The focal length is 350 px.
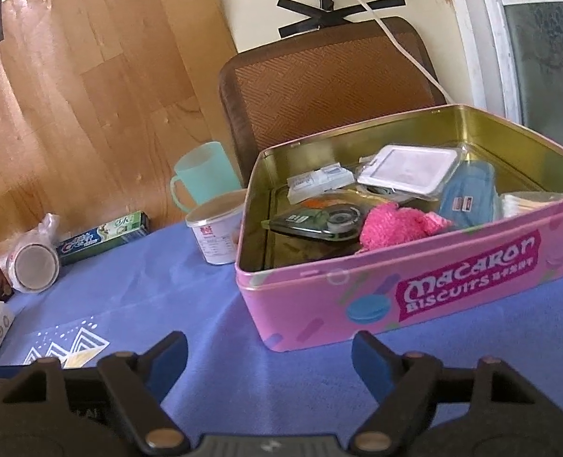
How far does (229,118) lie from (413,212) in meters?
0.356

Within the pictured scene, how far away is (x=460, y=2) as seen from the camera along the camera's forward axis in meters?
0.453

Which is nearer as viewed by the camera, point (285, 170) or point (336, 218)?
point (336, 218)

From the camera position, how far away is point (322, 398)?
0.607 feet

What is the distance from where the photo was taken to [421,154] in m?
0.340

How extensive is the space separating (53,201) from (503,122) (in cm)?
71.9

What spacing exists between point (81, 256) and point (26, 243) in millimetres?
103

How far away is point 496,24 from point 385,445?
0.643 m

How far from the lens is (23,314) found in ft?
1.313

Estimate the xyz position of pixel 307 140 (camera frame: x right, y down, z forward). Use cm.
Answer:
(3.4, -11.6, 45.3)

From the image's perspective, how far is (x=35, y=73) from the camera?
454mm

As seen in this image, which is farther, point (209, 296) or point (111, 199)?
point (111, 199)

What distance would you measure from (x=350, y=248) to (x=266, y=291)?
9.6 centimetres

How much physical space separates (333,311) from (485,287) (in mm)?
102

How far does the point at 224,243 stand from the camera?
348 millimetres

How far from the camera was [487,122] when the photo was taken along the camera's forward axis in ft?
1.211

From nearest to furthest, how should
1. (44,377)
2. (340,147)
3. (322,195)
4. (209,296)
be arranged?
(44,377) < (209,296) < (322,195) < (340,147)

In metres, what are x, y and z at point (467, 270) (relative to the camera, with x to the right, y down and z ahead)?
(0.112, 0.024, 0.191)

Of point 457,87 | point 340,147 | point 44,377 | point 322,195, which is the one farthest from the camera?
point 457,87

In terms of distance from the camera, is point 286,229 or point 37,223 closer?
point 286,229

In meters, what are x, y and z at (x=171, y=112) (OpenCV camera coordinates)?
(-0.174, -0.188, 0.525)

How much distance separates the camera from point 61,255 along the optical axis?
1.716ft

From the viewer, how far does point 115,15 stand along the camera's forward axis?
1.437ft
